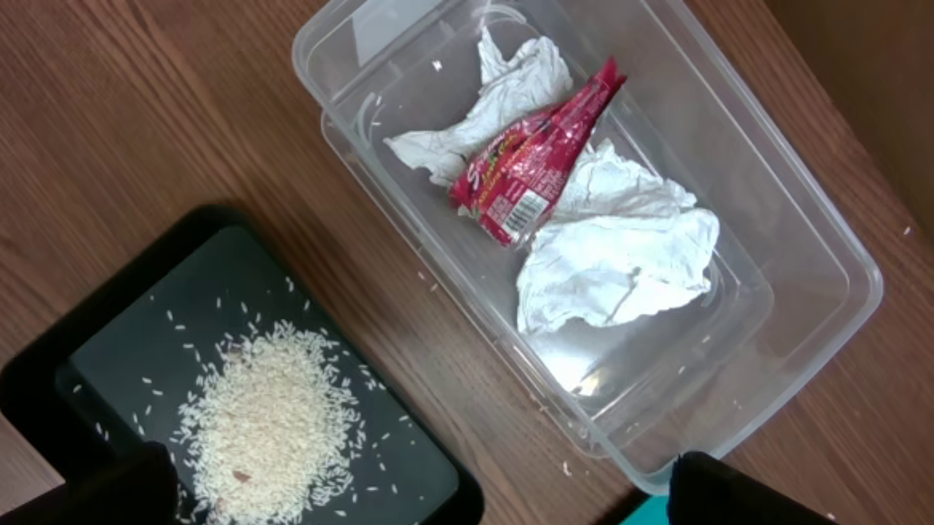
[request] Would moving the gripper to the right take it toward the red snack wrapper?
[reply] Yes
[request] To get the black tray at (x=74, y=388) over to the red snack wrapper, would it have to go right or left in the image?
[reply] Right
[request] Moving the black tray at (x=74, y=388) toward the red snack wrapper: up or down, as seen in the picture?
[reply] Up
[request] Would a 3.7 in advance of the gripper leave its fingertips short of the spot where they're even with the black tray at (x=74, y=388)?
[reply] Yes
